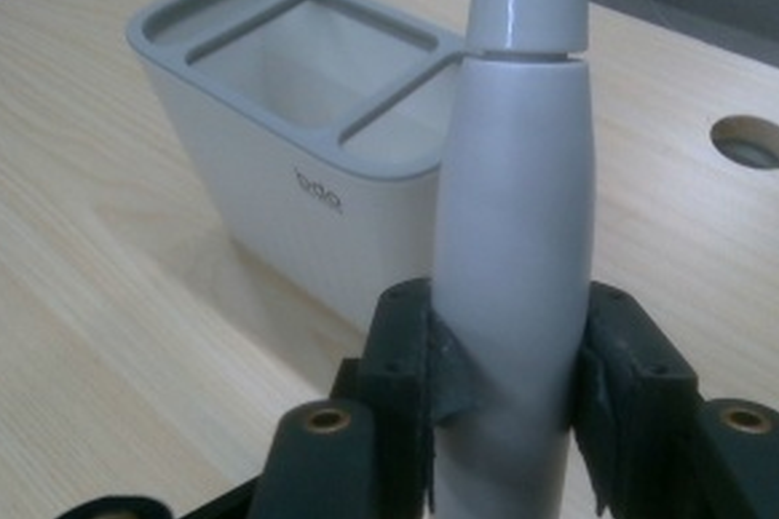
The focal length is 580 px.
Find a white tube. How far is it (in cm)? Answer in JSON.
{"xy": [515, 175], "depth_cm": 8.0}
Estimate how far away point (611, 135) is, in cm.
35.4
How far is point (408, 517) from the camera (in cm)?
7.7
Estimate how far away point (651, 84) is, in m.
0.38
